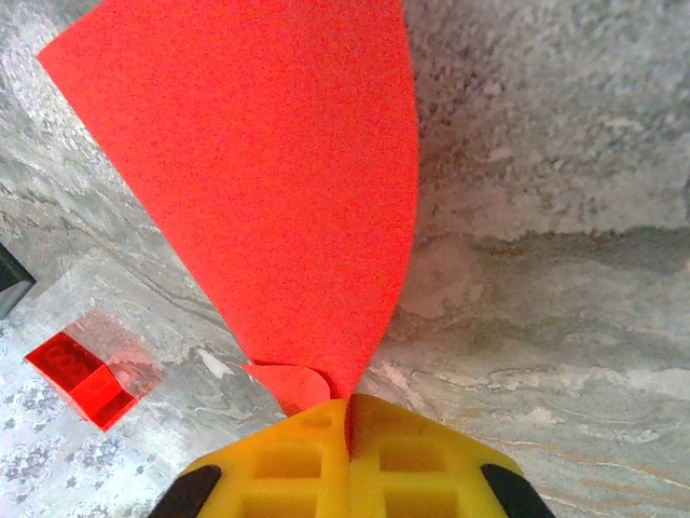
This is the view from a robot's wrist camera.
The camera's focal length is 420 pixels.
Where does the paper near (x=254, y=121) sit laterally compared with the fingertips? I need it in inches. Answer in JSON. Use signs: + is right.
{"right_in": -0.7}
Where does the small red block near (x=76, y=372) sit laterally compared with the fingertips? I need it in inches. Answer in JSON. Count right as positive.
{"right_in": -8.4}
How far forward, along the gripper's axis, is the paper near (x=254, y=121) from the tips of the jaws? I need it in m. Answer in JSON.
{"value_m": 0.011}
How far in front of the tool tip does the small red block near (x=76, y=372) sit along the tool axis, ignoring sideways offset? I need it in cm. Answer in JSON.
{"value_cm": 19.2}
